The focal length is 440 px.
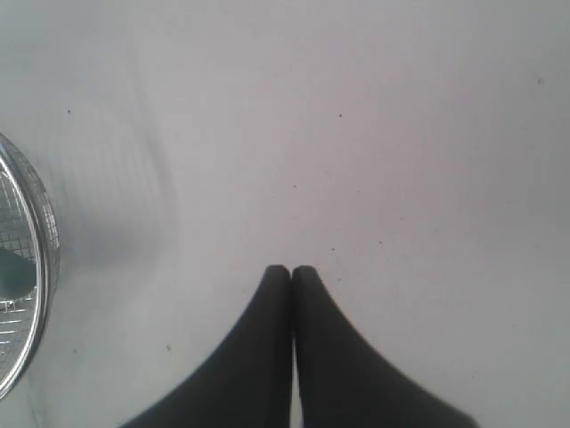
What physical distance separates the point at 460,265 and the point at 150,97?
0.196 m

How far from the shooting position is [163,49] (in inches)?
9.82

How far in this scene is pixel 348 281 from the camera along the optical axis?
9.79 inches

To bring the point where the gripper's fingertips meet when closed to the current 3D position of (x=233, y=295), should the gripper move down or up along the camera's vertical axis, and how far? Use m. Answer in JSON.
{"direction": "down", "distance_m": 0.026}

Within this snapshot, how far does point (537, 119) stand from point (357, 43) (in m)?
0.099

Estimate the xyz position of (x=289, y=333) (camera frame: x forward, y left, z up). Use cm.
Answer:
(9.2, -0.1, -2.9)

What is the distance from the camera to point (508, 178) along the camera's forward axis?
0.230m

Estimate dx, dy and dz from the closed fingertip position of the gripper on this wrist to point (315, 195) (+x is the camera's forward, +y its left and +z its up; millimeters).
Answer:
(126, -16, 33)

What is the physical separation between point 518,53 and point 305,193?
0.129 m

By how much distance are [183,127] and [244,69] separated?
48 millimetres

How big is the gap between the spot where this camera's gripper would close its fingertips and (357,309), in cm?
13.9

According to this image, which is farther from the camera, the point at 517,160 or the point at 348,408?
the point at 517,160

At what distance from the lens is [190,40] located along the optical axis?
247 mm

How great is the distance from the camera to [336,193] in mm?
244

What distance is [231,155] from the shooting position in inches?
9.86

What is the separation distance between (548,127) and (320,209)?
123 millimetres

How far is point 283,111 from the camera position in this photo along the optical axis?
0.243m

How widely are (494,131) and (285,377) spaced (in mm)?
195

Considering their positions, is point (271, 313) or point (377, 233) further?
point (377, 233)

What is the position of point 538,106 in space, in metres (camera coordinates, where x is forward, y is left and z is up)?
(0.224, -0.128, 0.045)

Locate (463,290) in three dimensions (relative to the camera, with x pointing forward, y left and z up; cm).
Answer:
(23.9, -9.7, -5.1)

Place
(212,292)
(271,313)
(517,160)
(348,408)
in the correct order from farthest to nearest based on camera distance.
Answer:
(212,292) → (517,160) → (271,313) → (348,408)

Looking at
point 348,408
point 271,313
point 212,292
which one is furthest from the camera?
point 212,292

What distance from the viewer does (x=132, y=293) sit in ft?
0.886

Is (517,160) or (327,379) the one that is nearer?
(327,379)

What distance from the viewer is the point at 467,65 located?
0.227 meters

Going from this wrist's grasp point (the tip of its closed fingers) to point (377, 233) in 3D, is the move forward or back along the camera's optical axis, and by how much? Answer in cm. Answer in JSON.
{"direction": "forward", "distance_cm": 12.3}
